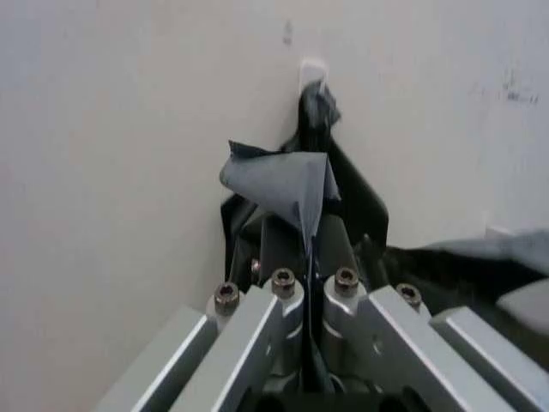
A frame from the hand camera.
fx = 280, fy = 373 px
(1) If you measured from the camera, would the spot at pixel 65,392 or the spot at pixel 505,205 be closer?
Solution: The spot at pixel 65,392.
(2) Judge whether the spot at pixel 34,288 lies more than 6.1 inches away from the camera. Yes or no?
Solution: Yes.
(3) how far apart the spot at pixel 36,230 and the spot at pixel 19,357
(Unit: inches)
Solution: 5.5 inches.
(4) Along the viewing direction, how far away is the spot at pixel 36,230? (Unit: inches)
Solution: 14.8 inches.
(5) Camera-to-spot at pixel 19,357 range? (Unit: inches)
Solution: 15.4 inches.
